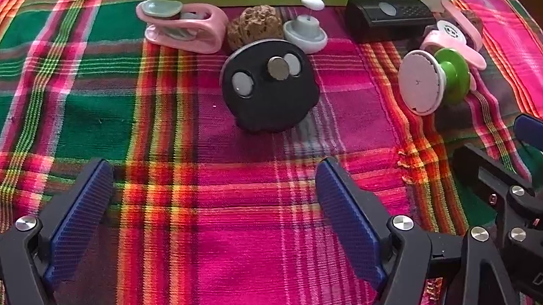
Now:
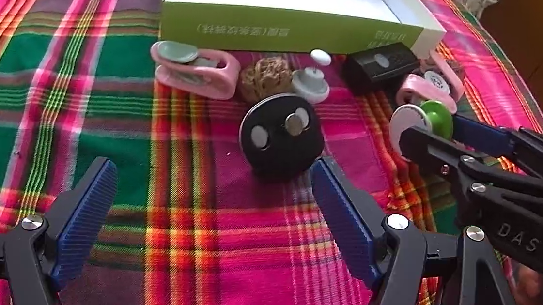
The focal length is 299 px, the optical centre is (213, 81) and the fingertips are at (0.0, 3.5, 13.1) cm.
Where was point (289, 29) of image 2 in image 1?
out of view
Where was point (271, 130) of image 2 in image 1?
[256, 77]
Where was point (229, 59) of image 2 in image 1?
[214, 10]
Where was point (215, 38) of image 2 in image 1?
out of view
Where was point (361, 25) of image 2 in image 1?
out of view
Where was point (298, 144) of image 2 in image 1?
[289, 94]
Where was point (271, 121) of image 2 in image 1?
[255, 67]
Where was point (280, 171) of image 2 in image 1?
[269, 122]
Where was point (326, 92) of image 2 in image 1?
[323, 40]
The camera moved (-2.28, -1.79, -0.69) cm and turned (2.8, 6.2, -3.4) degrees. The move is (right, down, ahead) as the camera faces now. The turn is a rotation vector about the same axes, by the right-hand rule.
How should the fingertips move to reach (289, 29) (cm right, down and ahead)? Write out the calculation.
Same point in image 1: out of view, so can't triangulate
Depth by eye ≈ 18.4 cm
Right of the camera ≈ 4.8 cm
Down from the camera ≈ -3.3 cm
From the fingertips = (right, down, depth) - fingertips = (4.8, -3.3, 18.4) - (0.0, 3.5, 13.1) = (4.8, -6.8, 5.3) cm
Would closing now pinch that exact spot? no
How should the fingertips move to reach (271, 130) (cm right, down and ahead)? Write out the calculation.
Same point in image 1: (256, 77)
Lens distortion: small
Without the rotation = (256, 77) rotated by (-2.8, -6.2, 3.4) degrees = (223, 93)
Shift in x = 223 - 271 = -48 px
Pixels from centre = 223 - 213 = 10 px
Depth = (focal length × move right - pixels from centre × move ahead) / shift = (299 × (-2.28) - 10 × (-0.69)) / (-48) = (-681.72 - (-6.9)) / (-48) = -674.82 / (-48) = 14.1 cm
Right of the camera = (x - centre x) × depth / focal length = (271 - 213) × 14.1 / 299 = 2.7 cm
Down from the camera = (y - centre y) × depth / focal length = (130 - 81) × 14.1 / 299 = 2.3 cm
From the fingertips = (right, down, depth) - fingertips = (2.7, 2.3, 14.1) - (0.0, 3.5, 13.1) = (2.7, -1.2, 1.0) cm
Would closing now pinch that exact spot? maybe
